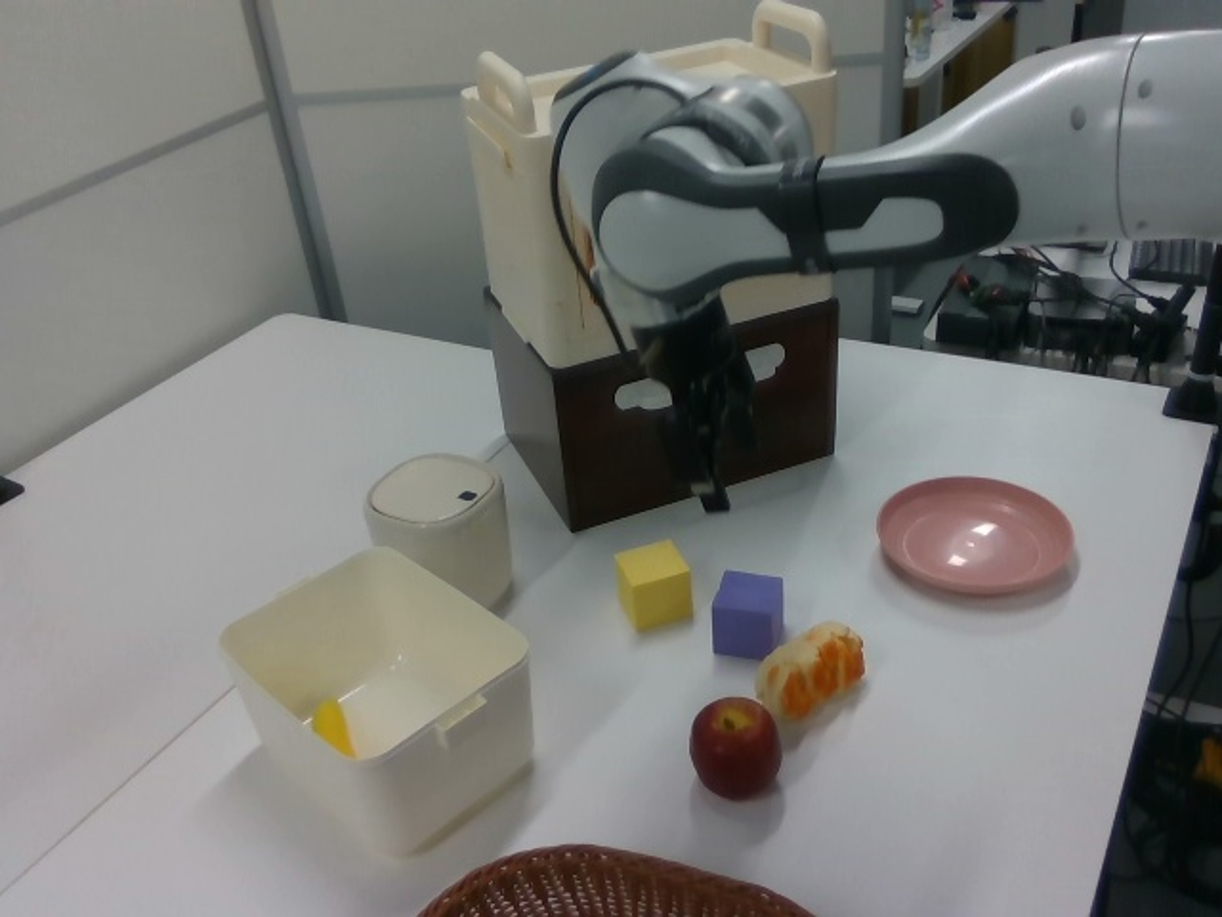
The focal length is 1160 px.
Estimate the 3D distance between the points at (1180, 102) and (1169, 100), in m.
0.006
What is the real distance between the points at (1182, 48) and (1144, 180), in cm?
6.9
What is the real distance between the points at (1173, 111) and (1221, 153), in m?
0.032
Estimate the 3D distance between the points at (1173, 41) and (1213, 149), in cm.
6.8
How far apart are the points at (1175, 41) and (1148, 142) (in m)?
0.060
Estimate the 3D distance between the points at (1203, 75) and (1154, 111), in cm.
2.7
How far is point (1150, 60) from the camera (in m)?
0.601
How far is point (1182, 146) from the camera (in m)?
0.587
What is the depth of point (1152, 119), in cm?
59.2
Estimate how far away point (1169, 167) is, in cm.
59.4
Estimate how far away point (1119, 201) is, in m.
0.617
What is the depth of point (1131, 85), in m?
0.600
